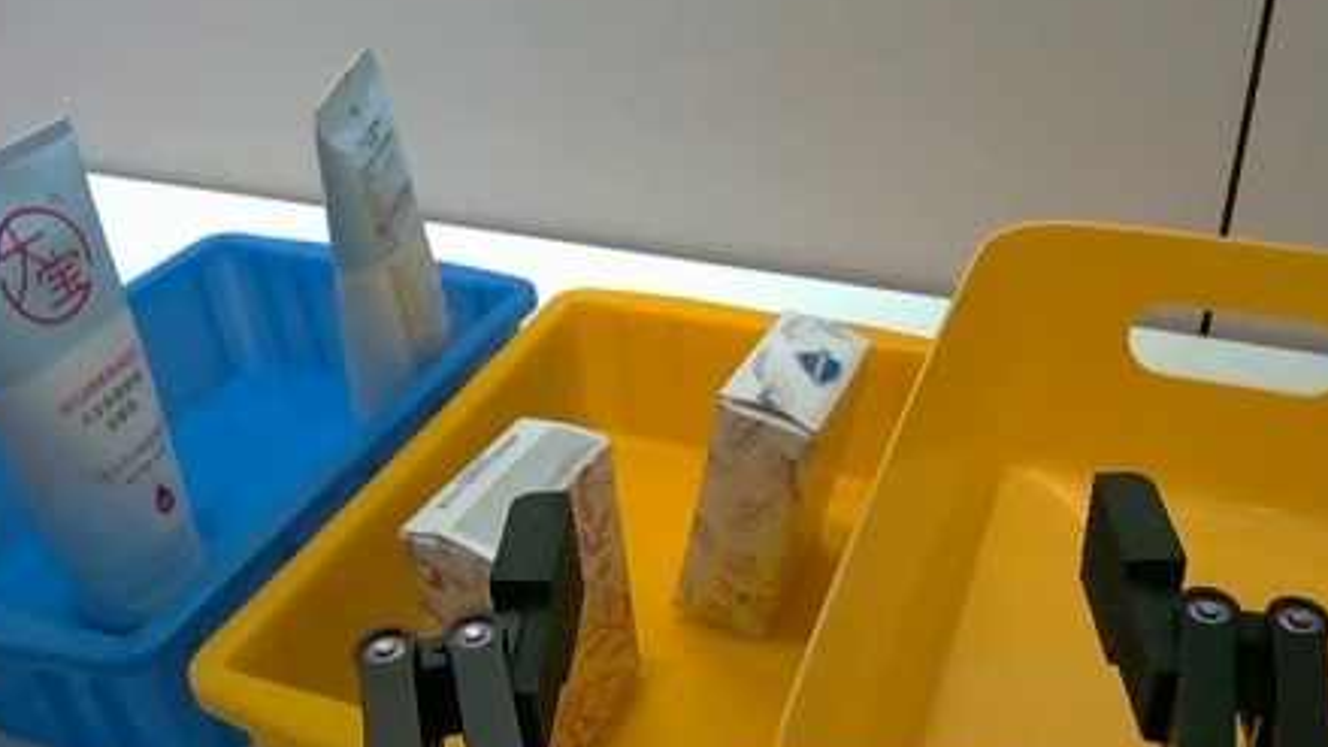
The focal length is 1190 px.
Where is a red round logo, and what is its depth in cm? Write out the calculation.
Location: (43, 258)
Edge pixels: (42, 207), (42, 322)
Size in the image = 322 - 207 = 115 px
Physical size ≈ 3.5 cm
Depth = focal length · physical size / size in the image = 1190 · 3.5 / 115 = 36.2 cm
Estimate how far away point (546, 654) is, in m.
0.160
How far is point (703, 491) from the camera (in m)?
0.405
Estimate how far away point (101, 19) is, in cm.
74.5
